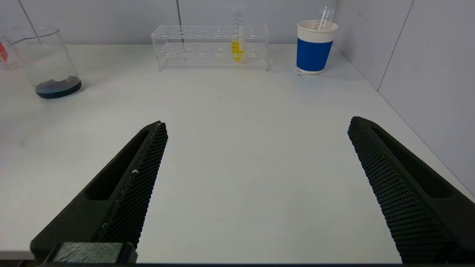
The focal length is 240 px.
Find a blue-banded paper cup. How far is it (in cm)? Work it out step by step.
Pixel: (315, 39)
Endpoints: (316, 73), (317, 29)
Span in the image = √((317 − 316)² + (73 − 29)²) = 44 px
Physical span ≈ 8.8 cm
Distance from the camera = focal length × physical span / span in the image = 240 × 8.8 / 44 = 48.0 cm
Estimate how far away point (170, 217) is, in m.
0.242
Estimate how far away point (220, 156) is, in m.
0.313
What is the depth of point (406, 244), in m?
0.080
